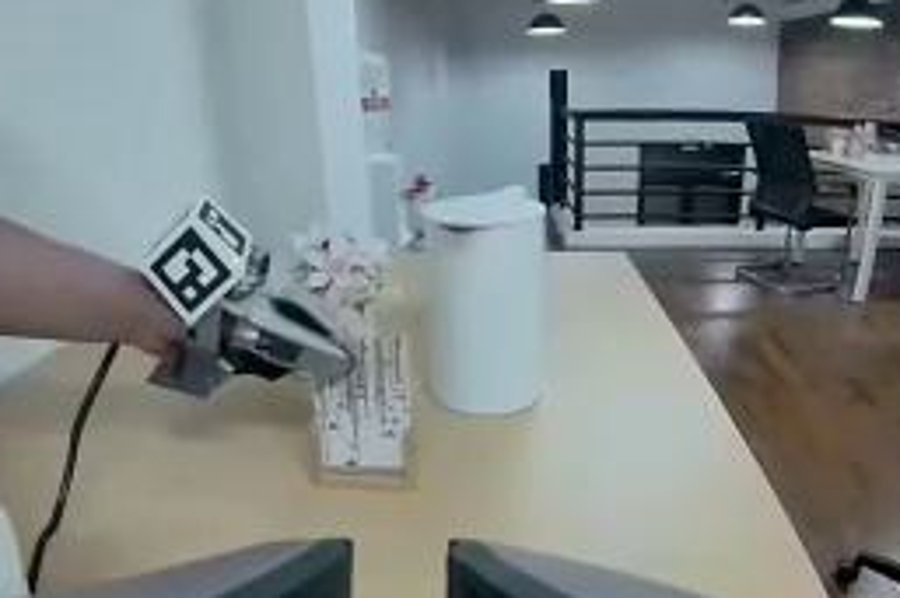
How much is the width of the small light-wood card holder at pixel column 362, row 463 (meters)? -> 0.087 meters
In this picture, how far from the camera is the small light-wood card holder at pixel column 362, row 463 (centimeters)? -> 48.8 centimeters
